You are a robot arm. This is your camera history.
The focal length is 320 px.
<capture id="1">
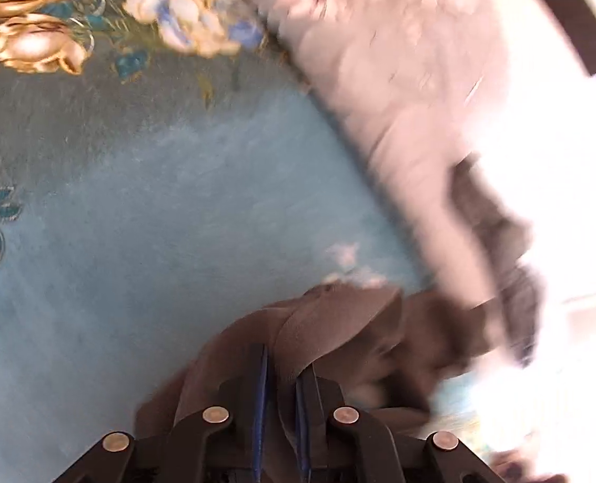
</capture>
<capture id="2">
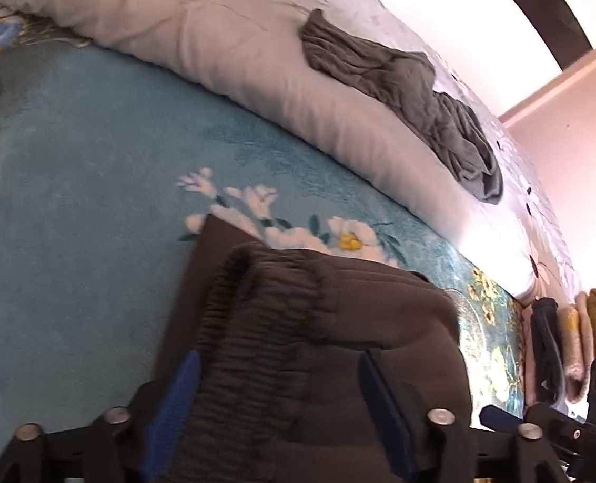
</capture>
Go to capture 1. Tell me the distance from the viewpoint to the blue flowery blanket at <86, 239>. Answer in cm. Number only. 20.7
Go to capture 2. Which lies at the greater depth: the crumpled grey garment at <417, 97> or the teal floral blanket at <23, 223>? crumpled grey garment
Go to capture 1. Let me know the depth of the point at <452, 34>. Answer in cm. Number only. 60.6
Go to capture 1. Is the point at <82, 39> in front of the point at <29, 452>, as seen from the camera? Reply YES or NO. NO
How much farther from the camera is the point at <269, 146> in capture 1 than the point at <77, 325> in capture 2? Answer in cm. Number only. 17.7
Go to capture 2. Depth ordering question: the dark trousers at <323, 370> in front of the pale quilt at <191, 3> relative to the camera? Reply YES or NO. YES
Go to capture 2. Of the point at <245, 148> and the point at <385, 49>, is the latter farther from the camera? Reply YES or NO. YES
